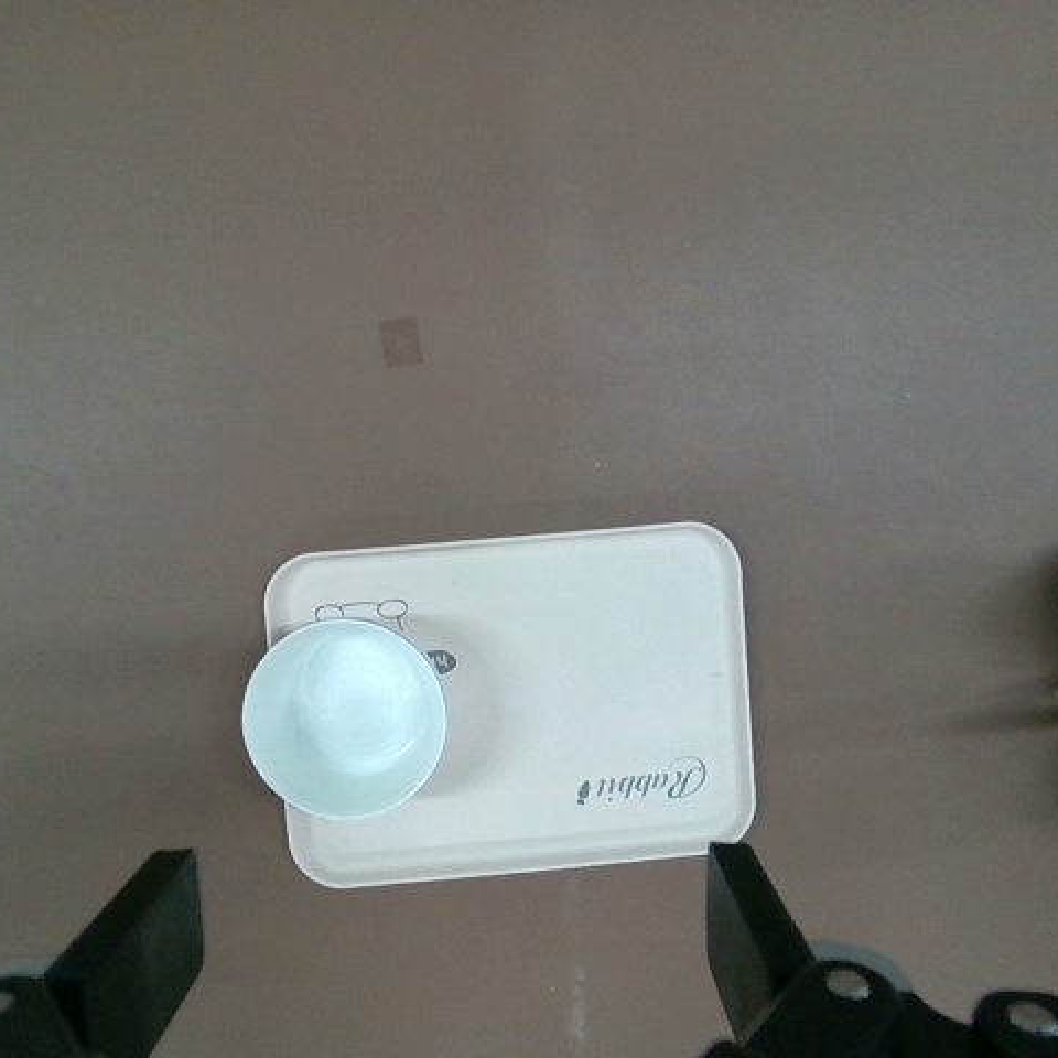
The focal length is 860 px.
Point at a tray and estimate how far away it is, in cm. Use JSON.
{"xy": [585, 651], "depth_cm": 55.8}
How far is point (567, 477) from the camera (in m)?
0.552
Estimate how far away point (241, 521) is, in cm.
54.8
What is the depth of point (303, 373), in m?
0.543
